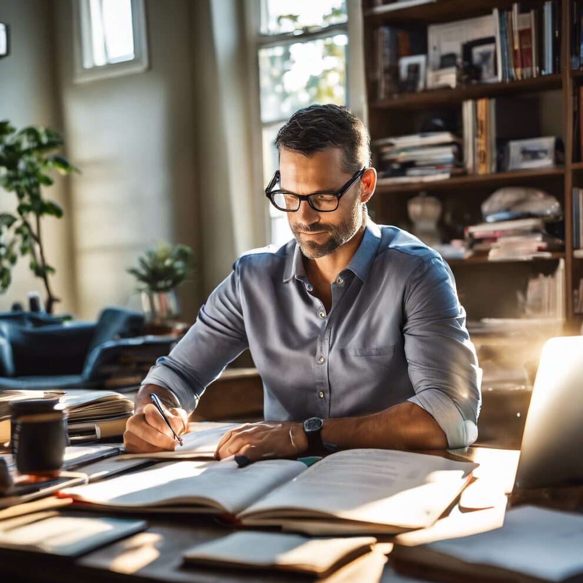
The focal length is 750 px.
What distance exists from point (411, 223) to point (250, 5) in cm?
217

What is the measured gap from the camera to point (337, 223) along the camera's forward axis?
1.70 meters

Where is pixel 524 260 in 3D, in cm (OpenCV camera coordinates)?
(107, -14, 347)

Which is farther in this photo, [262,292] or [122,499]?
[262,292]

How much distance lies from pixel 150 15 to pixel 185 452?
4.55 m

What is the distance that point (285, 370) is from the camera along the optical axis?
5.77ft

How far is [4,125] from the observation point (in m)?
4.83

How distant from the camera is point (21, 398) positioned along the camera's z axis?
1.51 meters

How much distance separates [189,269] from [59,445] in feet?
12.9

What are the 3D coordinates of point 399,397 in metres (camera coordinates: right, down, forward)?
(0.24, 0.24, 1.70)

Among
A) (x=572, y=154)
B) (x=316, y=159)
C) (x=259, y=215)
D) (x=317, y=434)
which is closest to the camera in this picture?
(x=317, y=434)

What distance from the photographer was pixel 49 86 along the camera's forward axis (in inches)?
230

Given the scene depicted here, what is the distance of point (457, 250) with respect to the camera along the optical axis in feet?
11.8

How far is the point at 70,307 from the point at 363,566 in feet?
17.9

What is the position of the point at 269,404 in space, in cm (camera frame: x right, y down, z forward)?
(-5, 27, 183)

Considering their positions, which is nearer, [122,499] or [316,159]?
[122,499]

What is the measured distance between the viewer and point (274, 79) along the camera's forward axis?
16.5 feet

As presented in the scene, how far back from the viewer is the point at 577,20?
3.21 meters

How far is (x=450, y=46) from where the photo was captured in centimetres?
367

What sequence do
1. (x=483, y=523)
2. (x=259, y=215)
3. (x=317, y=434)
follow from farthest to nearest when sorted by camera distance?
(x=259, y=215) → (x=317, y=434) → (x=483, y=523)

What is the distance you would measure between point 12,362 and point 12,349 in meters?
0.10

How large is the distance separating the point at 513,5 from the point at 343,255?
216 centimetres

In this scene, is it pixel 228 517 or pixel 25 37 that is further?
pixel 25 37
